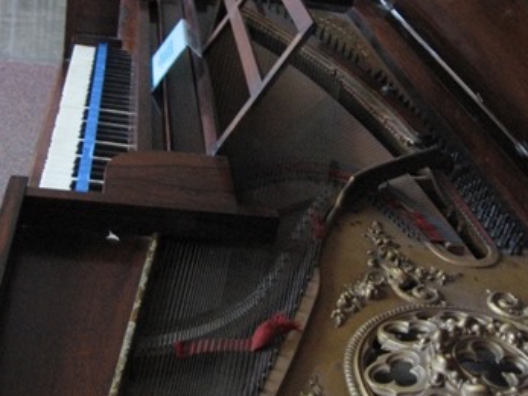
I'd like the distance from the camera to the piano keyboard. approx. 4.18 meters
